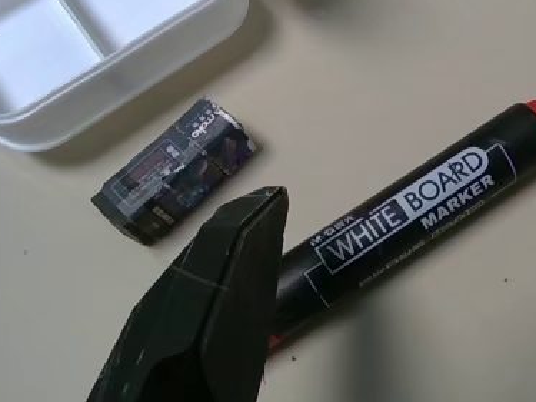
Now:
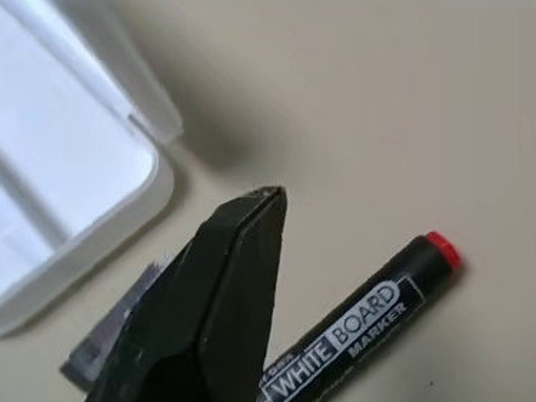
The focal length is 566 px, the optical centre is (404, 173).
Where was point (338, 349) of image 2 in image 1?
[409, 217]
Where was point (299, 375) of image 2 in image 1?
[360, 239]
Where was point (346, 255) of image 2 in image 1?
[425, 120]
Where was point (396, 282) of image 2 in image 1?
[486, 150]
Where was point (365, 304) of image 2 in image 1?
[446, 169]
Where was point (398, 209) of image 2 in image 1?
[490, 76]
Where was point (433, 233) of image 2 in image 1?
out of view
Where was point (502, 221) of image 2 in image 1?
out of view
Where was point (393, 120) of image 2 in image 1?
out of view
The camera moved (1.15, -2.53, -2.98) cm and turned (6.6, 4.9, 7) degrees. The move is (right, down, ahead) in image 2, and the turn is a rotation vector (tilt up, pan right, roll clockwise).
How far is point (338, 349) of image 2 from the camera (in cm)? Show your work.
Match in image 1: (409, 217)
Lens distortion: small
Corrected for the turn = (409, 217) rotated by (-6.6, -4.9, -7) degrees = (370, 286)
Disparity in y = 286 - 349 = -63 px
Pixels from centre = 286 - 173 = 113 px
Depth = (focal length * move down - pixels from centre * move ahead) / disparity = (566 * (-2.53) - 113 * (-2.98)) / (-63) = (-1431.98 - (-336.74)) / (-63) = -1095.24 / (-63) = 17.4 cm
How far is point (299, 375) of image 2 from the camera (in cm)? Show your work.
Match in image 1: (360, 239)
Lens distortion: small
Corrected for the turn = (360, 239) rotated by (-6.6, -4.9, -7) degrees = (322, 315)
Disparity in y = 315 - 375 = -60 px
Pixels from centre = 315 - 173 = 142 px
Depth = (focal length * move down - pixels from centre * move ahead) / disparity = (566 * (-2.53) - 142 * (-2.98)) / (-60) = (-1431.98 - (-423.16)) / (-60) = -1008.82 / (-60) = 16.8 cm
